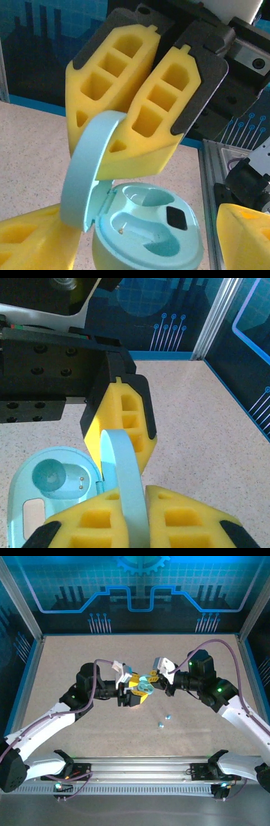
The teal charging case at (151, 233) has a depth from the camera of 3 inches.
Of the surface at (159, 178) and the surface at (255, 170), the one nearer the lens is the surface at (255, 170).
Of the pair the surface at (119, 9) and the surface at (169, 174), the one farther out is the surface at (169, 174).
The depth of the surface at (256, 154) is 15 inches.
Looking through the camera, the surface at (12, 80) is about 30 inches away.
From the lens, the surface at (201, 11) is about 4 inches away.
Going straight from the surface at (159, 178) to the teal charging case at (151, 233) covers 19 inches.
